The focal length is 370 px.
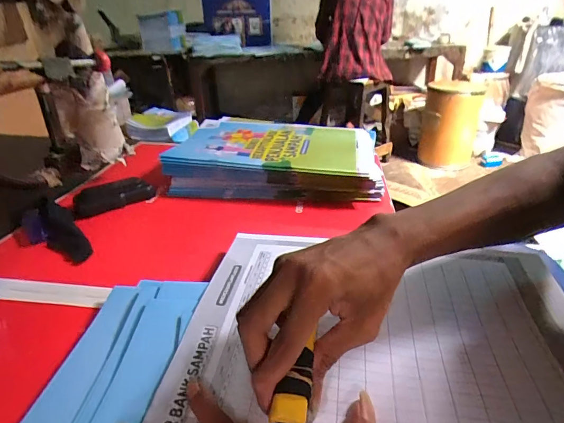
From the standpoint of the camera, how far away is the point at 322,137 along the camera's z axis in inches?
27.43

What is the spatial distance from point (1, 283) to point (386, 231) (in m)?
0.394

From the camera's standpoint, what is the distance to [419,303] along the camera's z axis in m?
0.331

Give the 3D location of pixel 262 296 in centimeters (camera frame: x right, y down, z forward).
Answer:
(-1.3, 5.8, 25.4)

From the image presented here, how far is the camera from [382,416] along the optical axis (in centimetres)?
24.7

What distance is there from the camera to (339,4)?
251.8 cm

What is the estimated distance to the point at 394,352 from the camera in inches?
11.48

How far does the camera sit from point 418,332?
307mm

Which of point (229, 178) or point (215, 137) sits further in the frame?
point (215, 137)

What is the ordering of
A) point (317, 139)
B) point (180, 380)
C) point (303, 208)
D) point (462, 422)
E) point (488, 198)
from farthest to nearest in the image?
point (317, 139)
point (303, 208)
point (488, 198)
point (180, 380)
point (462, 422)

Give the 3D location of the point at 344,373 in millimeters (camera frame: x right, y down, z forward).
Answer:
(46, 119, 276)

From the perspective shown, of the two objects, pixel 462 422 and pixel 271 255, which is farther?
pixel 271 255

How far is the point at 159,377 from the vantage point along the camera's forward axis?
0.275 metres

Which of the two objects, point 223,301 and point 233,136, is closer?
point 223,301

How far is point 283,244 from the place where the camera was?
1.369ft

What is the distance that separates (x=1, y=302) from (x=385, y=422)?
14.54 inches

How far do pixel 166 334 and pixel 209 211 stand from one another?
0.918ft

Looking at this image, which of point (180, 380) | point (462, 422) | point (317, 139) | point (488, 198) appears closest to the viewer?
point (462, 422)

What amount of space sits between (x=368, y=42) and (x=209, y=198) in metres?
2.220

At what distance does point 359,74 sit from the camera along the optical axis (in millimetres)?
2362

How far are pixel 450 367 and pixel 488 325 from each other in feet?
0.208

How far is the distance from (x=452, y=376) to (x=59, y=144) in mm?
575

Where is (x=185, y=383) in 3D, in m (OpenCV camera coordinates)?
(-0.068, 0.123, 0.267)
